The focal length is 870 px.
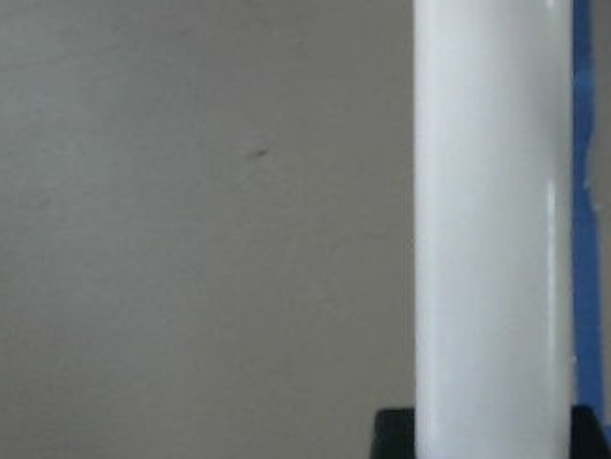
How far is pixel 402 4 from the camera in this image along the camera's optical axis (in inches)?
9.03

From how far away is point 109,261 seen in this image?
0.261 metres

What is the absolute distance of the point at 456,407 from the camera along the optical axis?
12.3 centimetres

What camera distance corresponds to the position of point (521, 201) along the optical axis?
11.5 cm

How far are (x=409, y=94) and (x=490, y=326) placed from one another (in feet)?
0.438

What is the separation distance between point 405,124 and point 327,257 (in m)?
0.048

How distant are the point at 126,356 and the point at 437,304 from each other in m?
0.174

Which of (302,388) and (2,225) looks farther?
(302,388)

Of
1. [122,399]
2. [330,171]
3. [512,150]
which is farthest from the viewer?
[122,399]

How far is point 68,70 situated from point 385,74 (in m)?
0.083

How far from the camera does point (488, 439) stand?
0.123 meters

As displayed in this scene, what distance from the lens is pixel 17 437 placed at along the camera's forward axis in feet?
0.944

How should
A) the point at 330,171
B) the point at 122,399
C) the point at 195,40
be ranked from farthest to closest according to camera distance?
the point at 122,399, the point at 330,171, the point at 195,40

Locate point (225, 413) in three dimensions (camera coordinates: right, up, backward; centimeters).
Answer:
(-2.5, -5.8, -29.0)

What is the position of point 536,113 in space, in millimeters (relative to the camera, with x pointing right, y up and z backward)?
(31, 15, -112)

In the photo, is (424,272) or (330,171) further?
(330,171)

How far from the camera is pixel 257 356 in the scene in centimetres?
28.0

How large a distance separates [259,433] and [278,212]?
8.1 centimetres

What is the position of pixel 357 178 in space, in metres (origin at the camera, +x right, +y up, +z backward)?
(0.015, 0.015, -0.253)

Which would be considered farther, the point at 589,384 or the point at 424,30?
the point at 589,384

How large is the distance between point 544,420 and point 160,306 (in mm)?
165

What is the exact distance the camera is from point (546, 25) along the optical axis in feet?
0.361

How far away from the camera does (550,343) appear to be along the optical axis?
0.394 feet
